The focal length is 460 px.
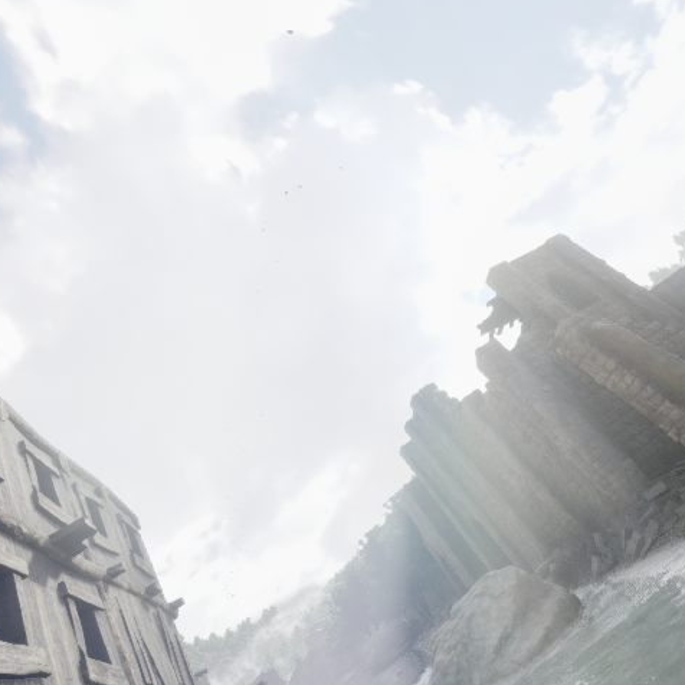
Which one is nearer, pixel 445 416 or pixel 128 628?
pixel 128 628

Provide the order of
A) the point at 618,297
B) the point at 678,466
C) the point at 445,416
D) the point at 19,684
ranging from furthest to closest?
the point at 445,416 > the point at 618,297 > the point at 678,466 > the point at 19,684

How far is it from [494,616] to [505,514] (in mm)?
11577

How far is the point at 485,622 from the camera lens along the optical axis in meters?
19.8

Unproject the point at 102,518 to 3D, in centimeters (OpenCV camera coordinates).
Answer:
(-544, 394, 1059)

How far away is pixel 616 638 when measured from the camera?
51.4 ft

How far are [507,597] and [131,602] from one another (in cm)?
1523

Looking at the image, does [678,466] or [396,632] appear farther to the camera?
[396,632]

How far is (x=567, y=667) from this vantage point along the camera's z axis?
16.6 m

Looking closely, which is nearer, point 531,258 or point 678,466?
point 678,466

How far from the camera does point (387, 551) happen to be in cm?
5565

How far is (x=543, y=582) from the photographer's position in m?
19.4

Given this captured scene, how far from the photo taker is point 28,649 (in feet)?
17.3

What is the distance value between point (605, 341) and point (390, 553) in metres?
44.7

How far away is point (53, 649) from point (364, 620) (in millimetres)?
75646

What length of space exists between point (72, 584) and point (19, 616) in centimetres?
177

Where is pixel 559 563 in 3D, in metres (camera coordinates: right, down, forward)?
(10.76, 10.87, 24.41)

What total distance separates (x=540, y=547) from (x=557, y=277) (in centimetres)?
1593

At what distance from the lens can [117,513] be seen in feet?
39.9

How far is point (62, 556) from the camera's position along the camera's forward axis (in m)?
7.36

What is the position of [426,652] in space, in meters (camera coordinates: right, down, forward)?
(7.83, 28.89, 46.25)

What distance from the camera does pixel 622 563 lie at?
1975 cm

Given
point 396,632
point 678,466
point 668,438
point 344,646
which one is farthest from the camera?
point 344,646
